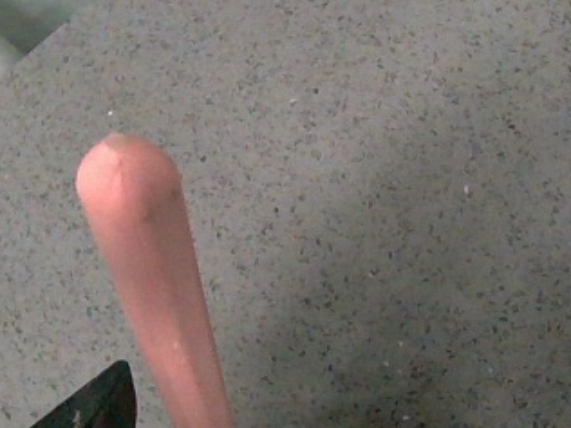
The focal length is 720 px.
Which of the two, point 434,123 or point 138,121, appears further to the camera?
point 138,121

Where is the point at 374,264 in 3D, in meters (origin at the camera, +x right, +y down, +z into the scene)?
(0.035, 0.019, 0.275)

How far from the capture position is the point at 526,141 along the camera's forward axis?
26.6 centimetres

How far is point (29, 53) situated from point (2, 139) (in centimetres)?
4.6

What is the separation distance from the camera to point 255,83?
1.037 ft

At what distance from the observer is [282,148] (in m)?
0.303

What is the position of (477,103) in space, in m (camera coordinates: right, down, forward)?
(0.076, -0.043, 0.277)

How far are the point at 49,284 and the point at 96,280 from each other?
2.4 cm

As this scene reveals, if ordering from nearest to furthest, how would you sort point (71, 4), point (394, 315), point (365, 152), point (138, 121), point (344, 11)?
1. point (394, 315)
2. point (365, 152)
3. point (344, 11)
4. point (138, 121)
5. point (71, 4)

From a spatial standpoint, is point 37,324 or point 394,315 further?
point 37,324

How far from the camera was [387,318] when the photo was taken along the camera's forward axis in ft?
0.876

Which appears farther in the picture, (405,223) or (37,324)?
(37,324)

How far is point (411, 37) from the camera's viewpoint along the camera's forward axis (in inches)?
11.65

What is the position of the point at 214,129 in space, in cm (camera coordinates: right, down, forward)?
(-3.0, -3.7, 31.7)

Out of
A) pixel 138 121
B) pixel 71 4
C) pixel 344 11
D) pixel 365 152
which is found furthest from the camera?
pixel 71 4

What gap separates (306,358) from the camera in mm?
274

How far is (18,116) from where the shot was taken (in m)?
0.358

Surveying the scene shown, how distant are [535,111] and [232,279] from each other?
0.137m

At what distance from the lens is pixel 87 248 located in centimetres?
32.3

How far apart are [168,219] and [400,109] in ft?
0.775

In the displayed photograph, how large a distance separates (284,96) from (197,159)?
0.046 m

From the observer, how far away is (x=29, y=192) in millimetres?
343
